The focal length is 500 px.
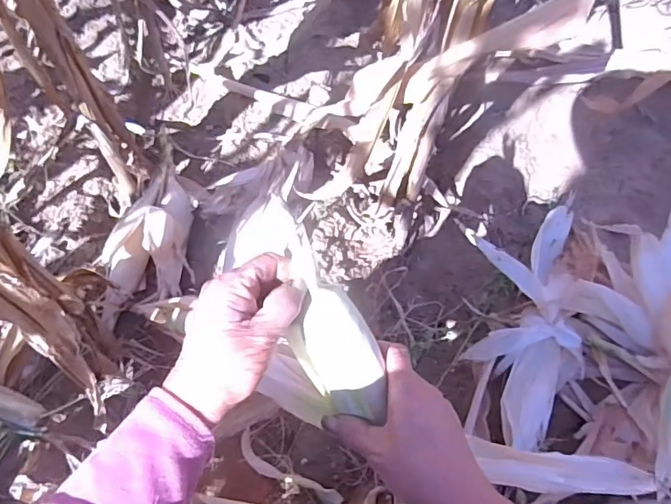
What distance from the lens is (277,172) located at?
2.907 feet

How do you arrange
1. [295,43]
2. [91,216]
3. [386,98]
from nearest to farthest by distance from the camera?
1. [386,98]
2. [91,216]
3. [295,43]

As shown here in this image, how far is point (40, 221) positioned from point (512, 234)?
2.902ft

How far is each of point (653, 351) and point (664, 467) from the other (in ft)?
0.636

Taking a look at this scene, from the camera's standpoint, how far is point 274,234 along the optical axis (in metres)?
0.841

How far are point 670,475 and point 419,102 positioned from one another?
0.565 metres

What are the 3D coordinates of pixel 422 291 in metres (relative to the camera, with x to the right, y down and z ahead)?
(0.168, 0.076, 0.970)

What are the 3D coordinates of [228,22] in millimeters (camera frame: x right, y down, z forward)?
(-265, -568, 1253)

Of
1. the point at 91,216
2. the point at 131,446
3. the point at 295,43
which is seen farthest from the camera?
the point at 295,43

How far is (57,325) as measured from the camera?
585 mm

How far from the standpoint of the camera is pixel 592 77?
3.439 ft

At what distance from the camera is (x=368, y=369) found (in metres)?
0.372

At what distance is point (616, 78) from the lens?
3.437 ft

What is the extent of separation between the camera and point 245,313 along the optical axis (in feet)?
1.039

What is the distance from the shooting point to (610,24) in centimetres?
124.5

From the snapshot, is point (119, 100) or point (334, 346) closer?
point (334, 346)

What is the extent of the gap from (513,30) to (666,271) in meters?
0.432

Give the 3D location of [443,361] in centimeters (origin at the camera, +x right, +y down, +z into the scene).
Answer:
(19.1, 19.3, 88.2)

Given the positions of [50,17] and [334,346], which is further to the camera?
[50,17]

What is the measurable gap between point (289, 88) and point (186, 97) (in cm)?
25.0

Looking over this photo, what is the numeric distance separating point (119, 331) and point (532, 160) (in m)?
0.884

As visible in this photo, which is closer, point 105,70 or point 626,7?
point 105,70

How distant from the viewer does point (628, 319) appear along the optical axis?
31.32 inches
